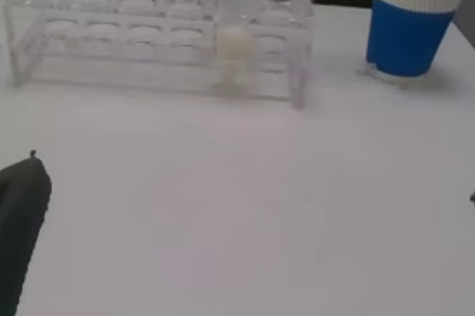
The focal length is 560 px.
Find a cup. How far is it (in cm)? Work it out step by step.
Position in the image: (413, 4)
Edge pixels: (374, 4), (442, 37)
Apparent size = √((442 − 374)² + (37 − 4)²) = 76 px
True size ≈ 6.5 cm
Depth = focal length × true size ÷ apparent size = 560 × 6.5 ÷ 76 = 47.9 cm
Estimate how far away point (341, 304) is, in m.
0.297
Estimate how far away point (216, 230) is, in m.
0.336
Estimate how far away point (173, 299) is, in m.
0.293
